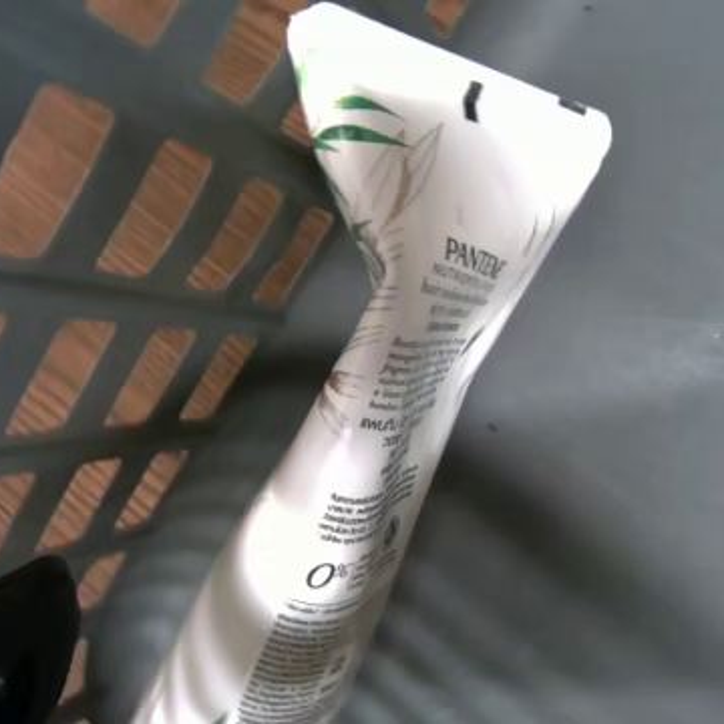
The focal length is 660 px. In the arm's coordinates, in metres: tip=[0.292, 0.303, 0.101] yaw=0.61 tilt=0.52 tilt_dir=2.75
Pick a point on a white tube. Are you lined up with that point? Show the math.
White tube: pixel (405, 383)
Where the gripper would land: (490, 485)
Gap right in the image: about -0.007 m
Gap up in the image: about 0.030 m
Image right, in the arm's axes = (cos(yaw), sin(yaw)) = (cos(0.61), sin(0.61)) = (0.820, 0.573)
Image up, in the arm's axes = (-sin(yaw), cos(yaw)) = (-0.573, 0.820)
Move = gap right * image right + gap up * image up = -0.007 * (0.820, 0.573) + 0.030 * (-0.573, 0.820) = (-0.023, 0.021) m
Target = tip + move = (0.292, 0.303) + (-0.023, 0.021) = (0.269, 0.324) m
Length of the move = sqrt((-0.023)^2 + 0.021^2) = 0.031 m
Lined up (within 0.02 m)? 0.031 >= 0.02, so no
